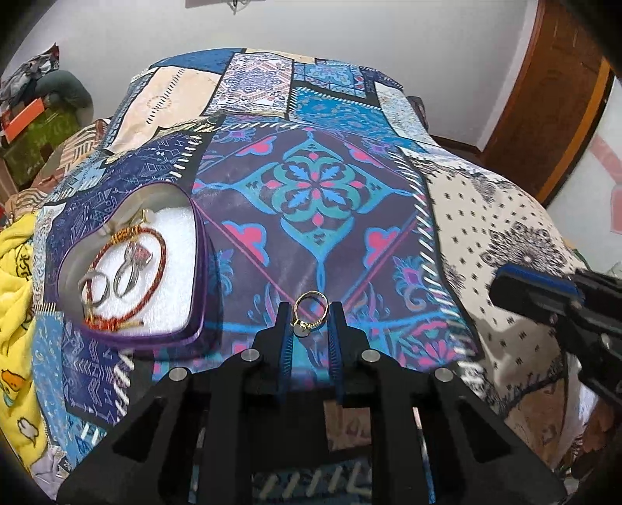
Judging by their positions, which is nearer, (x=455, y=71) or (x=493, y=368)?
(x=493, y=368)

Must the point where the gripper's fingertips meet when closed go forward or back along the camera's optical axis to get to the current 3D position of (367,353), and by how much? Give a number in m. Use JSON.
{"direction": "back", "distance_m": 0.053}

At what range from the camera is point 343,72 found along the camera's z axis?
1.674ft

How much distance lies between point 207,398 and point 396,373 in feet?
0.204

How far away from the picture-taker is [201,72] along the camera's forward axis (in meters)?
0.404

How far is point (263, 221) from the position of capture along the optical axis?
0.154 m

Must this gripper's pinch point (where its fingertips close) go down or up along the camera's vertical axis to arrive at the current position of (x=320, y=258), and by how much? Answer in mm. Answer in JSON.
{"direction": "up", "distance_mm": 30}

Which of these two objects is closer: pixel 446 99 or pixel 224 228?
pixel 224 228

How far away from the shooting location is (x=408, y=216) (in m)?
0.177

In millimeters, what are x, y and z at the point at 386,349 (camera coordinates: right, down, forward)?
(42, 56, 123)

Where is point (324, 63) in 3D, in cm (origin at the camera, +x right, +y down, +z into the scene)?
(3.6, -53.4, 53.0)

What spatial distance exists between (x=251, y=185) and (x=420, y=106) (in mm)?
1520

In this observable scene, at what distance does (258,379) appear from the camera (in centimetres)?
6.9

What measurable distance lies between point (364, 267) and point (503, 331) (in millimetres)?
135

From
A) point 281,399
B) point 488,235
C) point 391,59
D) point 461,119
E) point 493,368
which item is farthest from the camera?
point 461,119

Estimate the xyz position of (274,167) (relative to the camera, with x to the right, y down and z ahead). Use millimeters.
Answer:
(-29, -65, 177)

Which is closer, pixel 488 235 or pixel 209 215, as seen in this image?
pixel 209 215

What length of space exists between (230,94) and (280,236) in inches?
17.62

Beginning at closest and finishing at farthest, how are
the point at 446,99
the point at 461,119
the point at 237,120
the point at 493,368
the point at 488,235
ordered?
1. the point at 493,368
2. the point at 488,235
3. the point at 237,120
4. the point at 446,99
5. the point at 461,119

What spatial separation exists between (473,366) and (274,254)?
0.149m

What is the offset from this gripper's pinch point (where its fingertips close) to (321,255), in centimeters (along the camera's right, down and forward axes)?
(0.6, -3.2, 1.7)

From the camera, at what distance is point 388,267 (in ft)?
0.514

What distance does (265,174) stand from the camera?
0.173m

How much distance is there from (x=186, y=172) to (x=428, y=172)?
222mm

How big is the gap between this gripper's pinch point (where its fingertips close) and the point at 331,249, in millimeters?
42

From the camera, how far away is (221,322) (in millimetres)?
114

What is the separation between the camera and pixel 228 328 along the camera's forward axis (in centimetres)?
11.3
